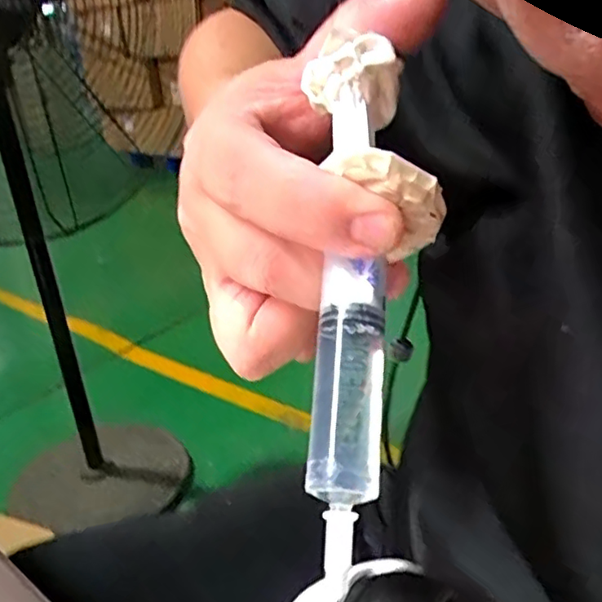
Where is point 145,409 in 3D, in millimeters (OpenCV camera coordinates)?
(-414, 290, 1650)

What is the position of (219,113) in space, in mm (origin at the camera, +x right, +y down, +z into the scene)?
(-25, -57, 189)

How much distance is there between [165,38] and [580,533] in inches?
53.13

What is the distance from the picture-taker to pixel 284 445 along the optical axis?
1694mm

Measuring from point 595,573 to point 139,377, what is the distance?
5.332 feet

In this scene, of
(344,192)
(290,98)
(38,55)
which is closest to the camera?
(344,192)

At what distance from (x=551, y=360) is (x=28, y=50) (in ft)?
3.48

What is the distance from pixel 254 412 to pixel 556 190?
1.67 meters

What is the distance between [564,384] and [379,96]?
0.11 meters

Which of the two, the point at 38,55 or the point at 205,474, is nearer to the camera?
the point at 38,55

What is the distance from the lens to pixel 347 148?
17.2cm

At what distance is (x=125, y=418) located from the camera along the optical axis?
5.233 feet

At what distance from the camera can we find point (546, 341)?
0.20 m

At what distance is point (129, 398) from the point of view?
5.406 ft

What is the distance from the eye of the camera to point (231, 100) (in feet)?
0.63

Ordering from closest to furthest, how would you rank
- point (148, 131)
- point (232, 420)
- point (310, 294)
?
point (310, 294) → point (148, 131) → point (232, 420)

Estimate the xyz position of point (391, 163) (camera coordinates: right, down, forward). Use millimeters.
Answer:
(21, -32, 143)

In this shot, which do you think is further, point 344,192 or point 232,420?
point 232,420

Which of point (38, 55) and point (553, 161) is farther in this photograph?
point (38, 55)

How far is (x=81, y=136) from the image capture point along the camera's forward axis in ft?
3.75

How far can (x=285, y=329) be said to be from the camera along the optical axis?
188 mm

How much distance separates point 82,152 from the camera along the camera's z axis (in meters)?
1.15

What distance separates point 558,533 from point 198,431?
62.21 inches
